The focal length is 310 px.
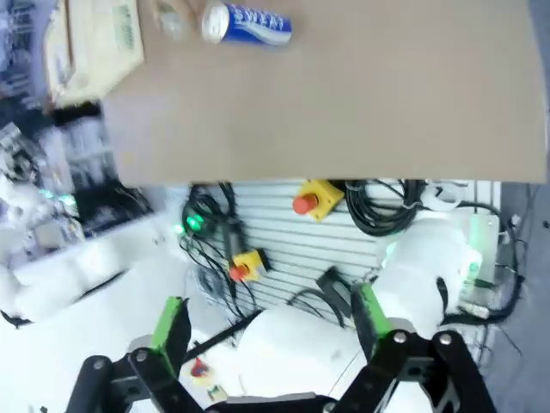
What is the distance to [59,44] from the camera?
0.772 m

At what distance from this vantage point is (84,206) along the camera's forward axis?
2442mm

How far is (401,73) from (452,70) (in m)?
0.068

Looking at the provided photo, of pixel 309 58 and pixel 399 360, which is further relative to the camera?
pixel 309 58

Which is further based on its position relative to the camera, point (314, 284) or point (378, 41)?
point (314, 284)

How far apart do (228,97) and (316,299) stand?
21.01 inches

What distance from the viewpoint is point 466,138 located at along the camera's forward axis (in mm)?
323

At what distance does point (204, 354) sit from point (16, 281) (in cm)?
78.4

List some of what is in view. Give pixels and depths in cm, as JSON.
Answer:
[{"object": "blue can", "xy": [247, 23], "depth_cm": 35.1}]

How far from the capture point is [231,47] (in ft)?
1.679

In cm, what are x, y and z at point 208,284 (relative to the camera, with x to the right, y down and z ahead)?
(-24.4, 26.9, 110.7)

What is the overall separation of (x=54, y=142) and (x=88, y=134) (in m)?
1.521

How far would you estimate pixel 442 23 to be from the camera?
0.289 metres

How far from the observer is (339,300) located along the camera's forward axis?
682mm

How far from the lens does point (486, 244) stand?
0.437 m

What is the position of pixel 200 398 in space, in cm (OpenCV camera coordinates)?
(-34.4, 87.0, 123.5)

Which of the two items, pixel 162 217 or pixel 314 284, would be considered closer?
pixel 314 284

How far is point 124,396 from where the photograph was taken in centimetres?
8.7
